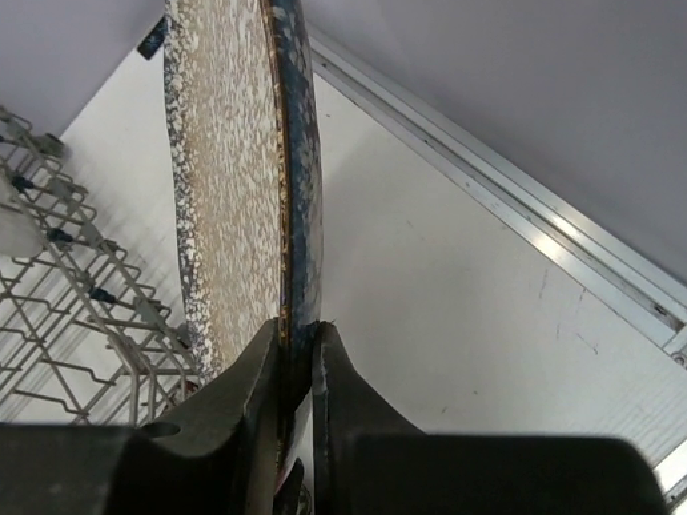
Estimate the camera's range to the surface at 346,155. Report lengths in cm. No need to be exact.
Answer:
Approximately 52 centimetres.
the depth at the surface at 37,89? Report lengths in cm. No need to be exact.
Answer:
Roughly 61 centimetres from the viewpoint.
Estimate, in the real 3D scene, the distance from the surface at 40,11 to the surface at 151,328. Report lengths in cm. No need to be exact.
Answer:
About 39 centimetres, straight-line.
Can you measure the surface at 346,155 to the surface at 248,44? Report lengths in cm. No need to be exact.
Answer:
Estimated: 32 centimetres.
